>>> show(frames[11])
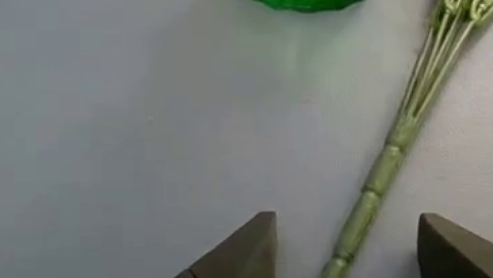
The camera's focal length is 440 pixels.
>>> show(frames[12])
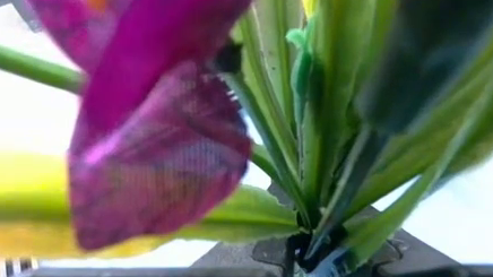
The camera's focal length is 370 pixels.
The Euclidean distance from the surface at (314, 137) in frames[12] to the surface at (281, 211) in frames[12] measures 2 centimeters.
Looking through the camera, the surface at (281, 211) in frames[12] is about 8 centimeters away.
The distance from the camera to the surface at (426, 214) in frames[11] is 10 centimeters.
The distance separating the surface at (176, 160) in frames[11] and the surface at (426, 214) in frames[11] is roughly 7 centimeters.
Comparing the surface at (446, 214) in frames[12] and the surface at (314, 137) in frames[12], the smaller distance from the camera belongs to the surface at (314, 137) in frames[12].
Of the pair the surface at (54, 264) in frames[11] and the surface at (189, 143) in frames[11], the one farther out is the surface at (189, 143) in frames[11].
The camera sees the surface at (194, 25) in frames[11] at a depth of 18 centimeters.
